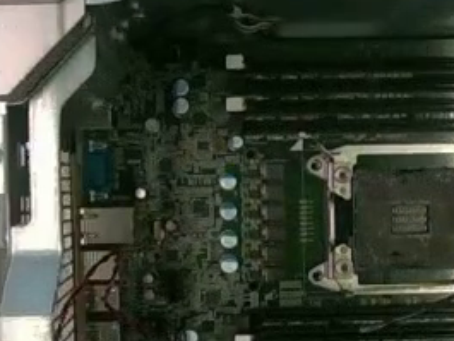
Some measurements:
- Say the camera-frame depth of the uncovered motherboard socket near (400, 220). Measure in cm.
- 34.6 centimeters
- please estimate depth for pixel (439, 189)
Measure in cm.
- 34.6 centimeters
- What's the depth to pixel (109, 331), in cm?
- 32.6 centimeters
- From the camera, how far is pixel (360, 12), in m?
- 0.305 meters
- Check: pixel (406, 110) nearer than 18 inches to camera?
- Yep
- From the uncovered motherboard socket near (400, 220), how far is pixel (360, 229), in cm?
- 2.0 centimeters
